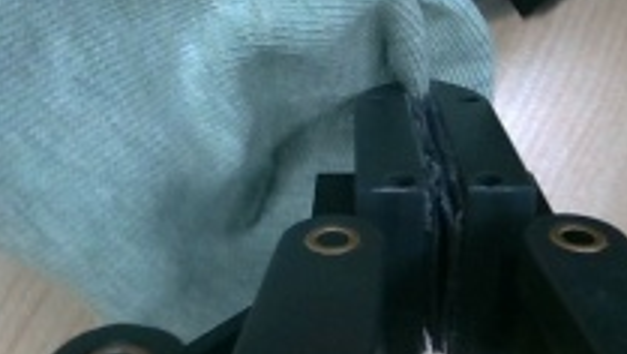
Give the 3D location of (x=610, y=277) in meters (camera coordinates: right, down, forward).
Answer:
(0.027, 0.009, 0.058)

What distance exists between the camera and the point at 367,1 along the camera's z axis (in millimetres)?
80

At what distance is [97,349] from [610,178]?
112mm

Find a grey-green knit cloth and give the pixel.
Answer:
(187, 103)

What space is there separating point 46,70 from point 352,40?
1.44 inches

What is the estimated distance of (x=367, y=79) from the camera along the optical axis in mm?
89

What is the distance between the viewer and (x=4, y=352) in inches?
4.30

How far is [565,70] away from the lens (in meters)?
0.134

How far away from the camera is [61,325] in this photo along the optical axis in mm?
111

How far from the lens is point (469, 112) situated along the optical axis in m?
0.085

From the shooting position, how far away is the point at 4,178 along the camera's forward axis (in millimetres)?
80

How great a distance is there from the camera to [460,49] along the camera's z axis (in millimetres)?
93

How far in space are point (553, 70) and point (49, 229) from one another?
10.1cm

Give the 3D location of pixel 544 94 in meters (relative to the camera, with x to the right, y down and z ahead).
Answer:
(0.049, -0.017, 0.133)

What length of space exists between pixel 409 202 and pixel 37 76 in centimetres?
4.5
